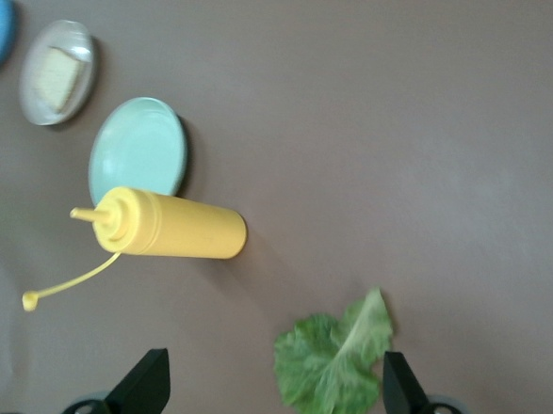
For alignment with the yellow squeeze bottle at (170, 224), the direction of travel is left.
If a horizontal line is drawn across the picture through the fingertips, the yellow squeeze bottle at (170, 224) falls above it.
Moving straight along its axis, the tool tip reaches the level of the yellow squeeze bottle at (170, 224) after 19 centimeters.
